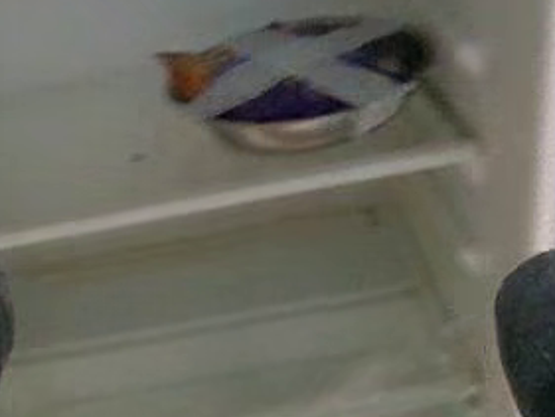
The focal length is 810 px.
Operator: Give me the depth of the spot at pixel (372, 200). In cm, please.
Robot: 73
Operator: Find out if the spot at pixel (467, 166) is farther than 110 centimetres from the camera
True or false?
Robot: False
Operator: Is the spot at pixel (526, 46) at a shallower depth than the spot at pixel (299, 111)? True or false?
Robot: True
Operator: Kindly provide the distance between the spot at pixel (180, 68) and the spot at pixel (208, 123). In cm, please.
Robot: 7
